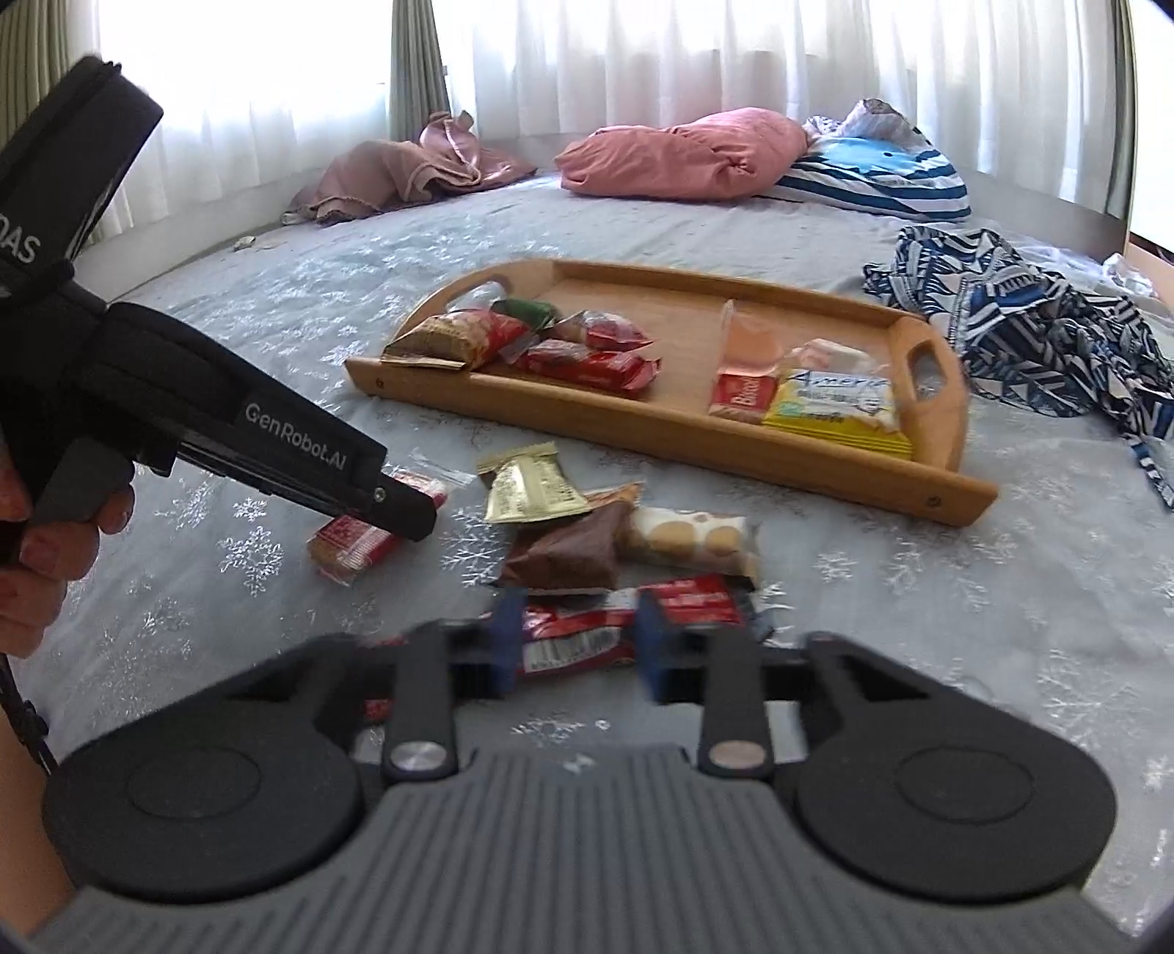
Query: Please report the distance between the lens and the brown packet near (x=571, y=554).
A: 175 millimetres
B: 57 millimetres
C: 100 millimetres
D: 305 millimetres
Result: A
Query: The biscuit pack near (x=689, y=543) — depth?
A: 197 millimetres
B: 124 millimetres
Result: A
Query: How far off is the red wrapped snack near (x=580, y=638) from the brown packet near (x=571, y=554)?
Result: 27 millimetres
